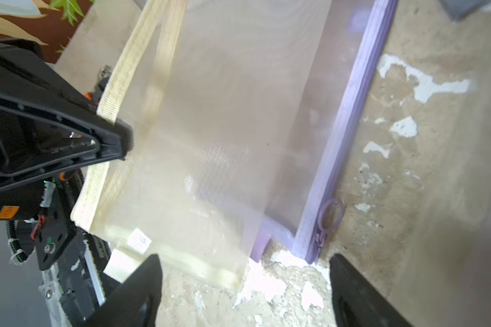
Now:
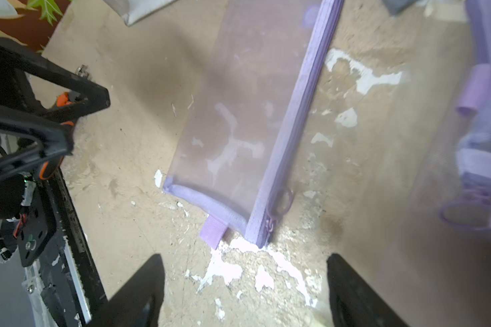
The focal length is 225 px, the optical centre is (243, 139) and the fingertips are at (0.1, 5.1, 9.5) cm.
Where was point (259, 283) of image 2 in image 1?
[306, 301]
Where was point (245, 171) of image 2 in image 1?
[288, 181]
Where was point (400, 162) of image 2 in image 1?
[472, 176]
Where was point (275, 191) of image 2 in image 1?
[325, 202]
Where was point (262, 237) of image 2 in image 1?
[312, 252]
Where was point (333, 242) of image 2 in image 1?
[392, 260]
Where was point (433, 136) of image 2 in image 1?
out of view
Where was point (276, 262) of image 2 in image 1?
[325, 279]
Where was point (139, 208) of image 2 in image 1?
[167, 215]
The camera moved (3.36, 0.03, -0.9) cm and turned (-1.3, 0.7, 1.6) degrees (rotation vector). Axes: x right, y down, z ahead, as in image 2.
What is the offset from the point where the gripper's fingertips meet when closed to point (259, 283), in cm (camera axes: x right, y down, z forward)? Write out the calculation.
In image 1: (306, 301)
Lens distortion: small
With the camera's turn undone = (306, 301) rotated by (1.3, -0.7, -1.6) degrees = (306, 291)
Shift in x = 306 - 259 = 47 px
Pixels from centre = 306 - 243 = 63 px
Depth = (focal length · move right - pixels from centre · move ahead) / shift = (225 · 3.36 - 63 · (-0.9)) / 47 = (756 - (-56.7)) / 47 = 812.7 / 47 = 17.3 cm
Right of the camera ≈ 1.2 cm
Down from the camera ≈ 10.3 cm
Offset = (right, down, depth) - fingertips = (1.2, 10.3, 17.3) - (0.1, 5.1, 9.5) = (1.1, 5.2, 7.8) cm
Between the fingers? no
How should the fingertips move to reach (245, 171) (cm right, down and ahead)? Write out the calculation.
In image 1: (288, 181)
Lens distortion: small
With the camera's turn undone = (288, 181) rotated by (1.3, -0.7, -1.6) degrees = (286, 174)
Shift in x = 286 - 245 = 41 px
Pixels from centre = 286 - 243 = 43 px
Depth = (focal length · move right - pixels from centre · move ahead) / shift = (225 · 3.36 - 43 · (-0.9)) / 41 = (756 - (-38.7)) / 41 = 794.7 / 41 = 19.4 cm
Right of the camera ≈ 0.2 cm
Down from the camera ≈ 2.6 cm
Offset = (right, down, depth) - fingertips = (0.2, 2.6, 19.4) - (0.1, 5.1, 9.5) = (0.1, -2.5, 9.9) cm
Between the fingers? no
